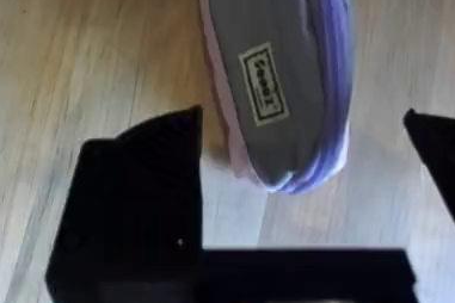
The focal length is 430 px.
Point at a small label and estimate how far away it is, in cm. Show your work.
Pixel: (263, 85)
Edge pixels: (253, 48), (273, 122)
Size in pixels = sqrt((273 - 253)^2 + (122 - 48)^2) = 77 px
True size ≈ 3.8 cm
Depth = focal length * true size / size in pixels = 430 * 3.8 / 77 = 21.2 cm
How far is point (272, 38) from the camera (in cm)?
20.3
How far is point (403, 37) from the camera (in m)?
0.288
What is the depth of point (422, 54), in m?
0.287
